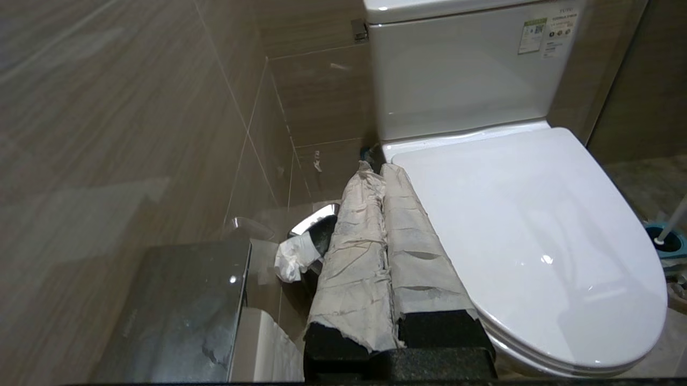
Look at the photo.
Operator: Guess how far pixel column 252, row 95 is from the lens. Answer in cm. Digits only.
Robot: 77.1
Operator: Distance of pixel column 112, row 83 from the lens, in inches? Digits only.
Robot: 12.6
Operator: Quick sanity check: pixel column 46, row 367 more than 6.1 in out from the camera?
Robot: Yes
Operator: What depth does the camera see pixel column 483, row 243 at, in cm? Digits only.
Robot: 59.4
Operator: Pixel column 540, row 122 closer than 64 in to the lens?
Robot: Yes
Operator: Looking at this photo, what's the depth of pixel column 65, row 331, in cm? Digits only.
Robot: 24.2
